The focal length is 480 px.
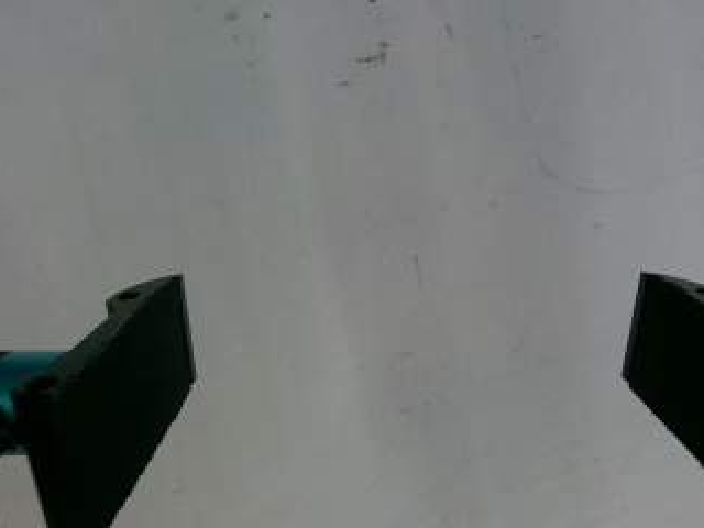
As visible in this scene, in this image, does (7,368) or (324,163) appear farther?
(324,163)

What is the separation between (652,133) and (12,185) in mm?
288

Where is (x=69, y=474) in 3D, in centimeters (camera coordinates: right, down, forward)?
(-3.6, 2.6, 6.0)

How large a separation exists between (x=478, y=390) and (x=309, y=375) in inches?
3.14

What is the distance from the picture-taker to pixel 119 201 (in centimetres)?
21.6

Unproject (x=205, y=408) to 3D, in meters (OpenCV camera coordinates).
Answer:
(-0.069, 0.068, 0.227)

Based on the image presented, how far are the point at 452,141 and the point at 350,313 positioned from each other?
89 mm

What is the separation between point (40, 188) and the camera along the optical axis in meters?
0.216

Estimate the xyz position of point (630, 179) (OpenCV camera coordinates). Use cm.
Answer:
(12.4, -3.8, 21.2)

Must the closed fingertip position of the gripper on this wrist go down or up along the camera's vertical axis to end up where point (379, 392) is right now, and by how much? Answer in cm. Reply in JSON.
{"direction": "down", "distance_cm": 5.4}

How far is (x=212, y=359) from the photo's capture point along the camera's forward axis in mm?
224

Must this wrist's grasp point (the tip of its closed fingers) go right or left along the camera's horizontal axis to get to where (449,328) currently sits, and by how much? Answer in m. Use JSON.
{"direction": "right", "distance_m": 0.036}

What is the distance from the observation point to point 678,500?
22.9 centimetres

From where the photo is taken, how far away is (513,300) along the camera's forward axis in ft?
0.718

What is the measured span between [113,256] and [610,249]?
22.7cm

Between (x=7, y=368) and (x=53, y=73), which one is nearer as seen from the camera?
(x=7, y=368)

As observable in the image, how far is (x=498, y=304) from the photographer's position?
0.719 ft

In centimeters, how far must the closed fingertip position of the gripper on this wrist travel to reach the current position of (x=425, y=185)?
11.1

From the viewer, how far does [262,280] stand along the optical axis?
0.720 feet

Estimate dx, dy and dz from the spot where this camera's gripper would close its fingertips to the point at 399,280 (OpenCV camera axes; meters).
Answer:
(0.012, 0.001, 0.106)

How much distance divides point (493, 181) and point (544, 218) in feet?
0.094

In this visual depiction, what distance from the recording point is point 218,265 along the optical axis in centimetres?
21.9

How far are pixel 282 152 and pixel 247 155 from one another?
0.016 m

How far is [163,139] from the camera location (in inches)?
8.36
